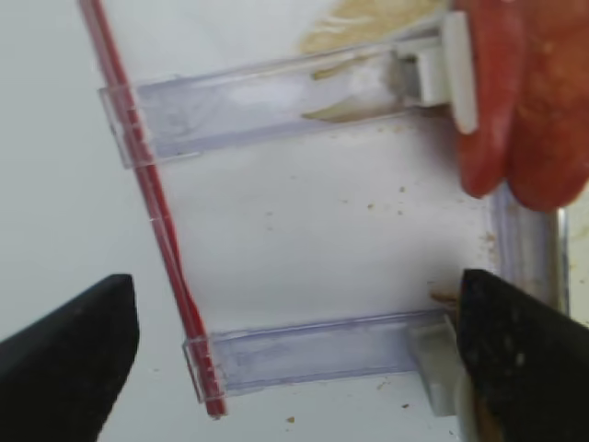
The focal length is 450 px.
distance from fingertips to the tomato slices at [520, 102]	11 cm.
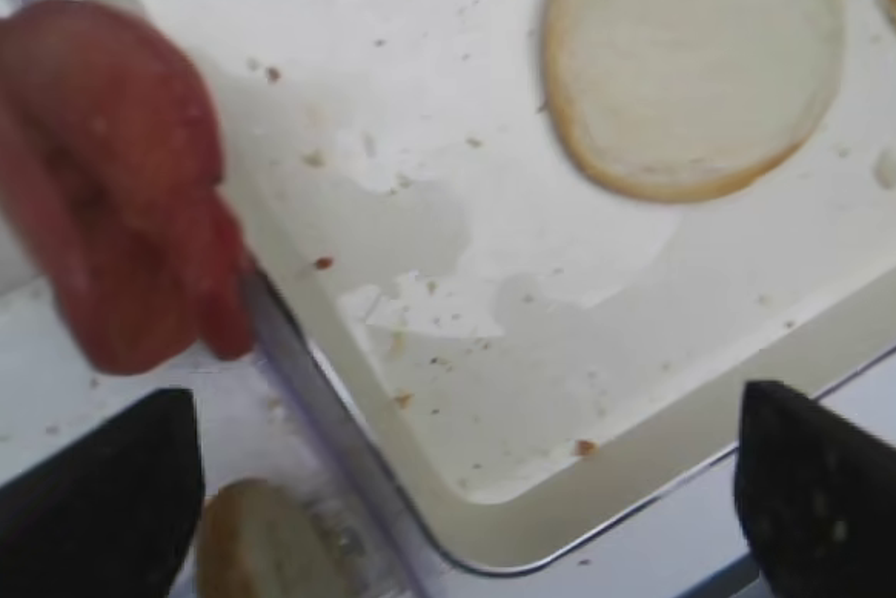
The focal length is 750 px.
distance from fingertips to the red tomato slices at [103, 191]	10 cm.
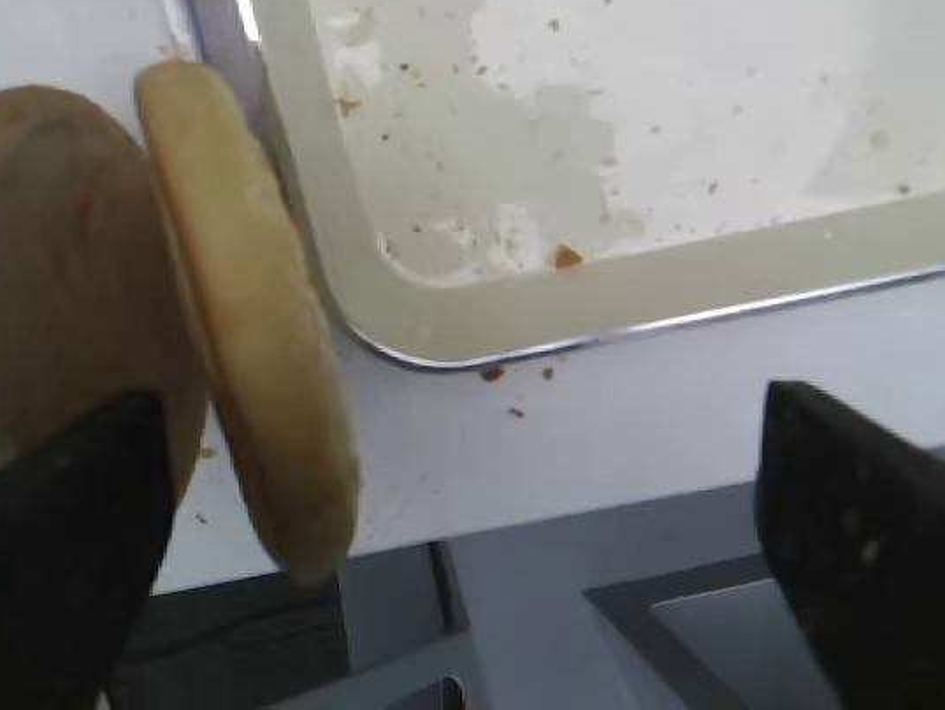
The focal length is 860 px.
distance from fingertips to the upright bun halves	3 cm.
